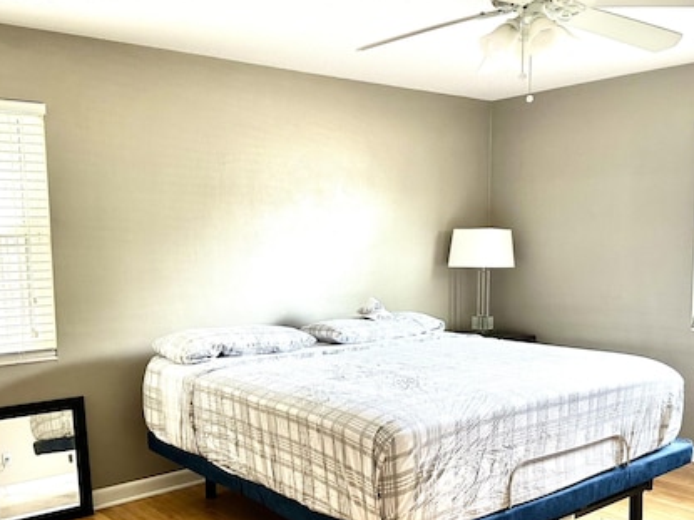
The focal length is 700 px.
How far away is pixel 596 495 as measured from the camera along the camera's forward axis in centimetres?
275

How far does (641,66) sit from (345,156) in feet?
6.15

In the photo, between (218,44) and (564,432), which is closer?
(564,432)

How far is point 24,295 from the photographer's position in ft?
11.2

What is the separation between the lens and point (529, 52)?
2739 millimetres

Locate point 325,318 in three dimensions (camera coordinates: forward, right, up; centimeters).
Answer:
(445, -14, -38)

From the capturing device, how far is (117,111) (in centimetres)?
367

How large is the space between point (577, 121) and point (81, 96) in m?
3.14

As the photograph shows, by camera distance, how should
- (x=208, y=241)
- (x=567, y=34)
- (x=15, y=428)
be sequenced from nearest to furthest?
(x=567, y=34) → (x=15, y=428) → (x=208, y=241)

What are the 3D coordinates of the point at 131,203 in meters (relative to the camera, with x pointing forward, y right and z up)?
(3.71, -1.13, 0.29)

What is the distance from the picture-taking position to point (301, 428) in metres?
2.51

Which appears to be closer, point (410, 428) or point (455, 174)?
point (410, 428)

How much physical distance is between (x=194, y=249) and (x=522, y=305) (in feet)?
8.30

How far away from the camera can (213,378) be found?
312cm

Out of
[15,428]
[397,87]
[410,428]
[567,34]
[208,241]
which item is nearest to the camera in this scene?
[410,428]

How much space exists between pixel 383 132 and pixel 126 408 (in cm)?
242

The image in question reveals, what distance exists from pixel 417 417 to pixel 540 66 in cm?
277

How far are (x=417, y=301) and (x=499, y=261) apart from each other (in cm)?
64

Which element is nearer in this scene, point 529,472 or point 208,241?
point 529,472

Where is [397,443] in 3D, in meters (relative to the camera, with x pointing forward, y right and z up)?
(2.16, 0.16, -0.58)

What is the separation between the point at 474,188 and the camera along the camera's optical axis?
534 centimetres

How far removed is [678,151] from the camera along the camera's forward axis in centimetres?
426

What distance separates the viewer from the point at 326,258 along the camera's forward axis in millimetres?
4473
